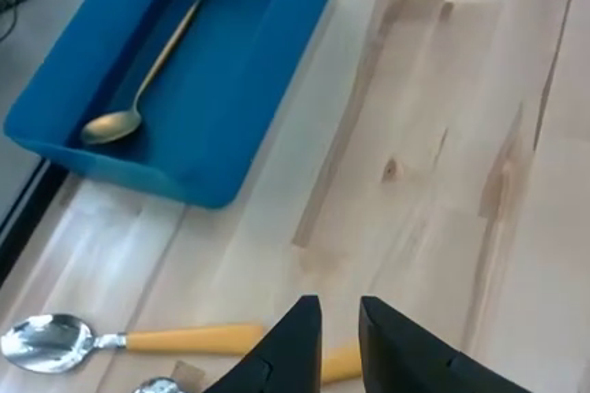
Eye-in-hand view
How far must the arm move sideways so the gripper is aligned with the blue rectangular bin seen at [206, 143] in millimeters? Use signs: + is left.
68
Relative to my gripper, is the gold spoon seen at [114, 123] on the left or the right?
left
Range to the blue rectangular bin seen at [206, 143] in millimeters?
272
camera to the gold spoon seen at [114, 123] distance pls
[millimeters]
361
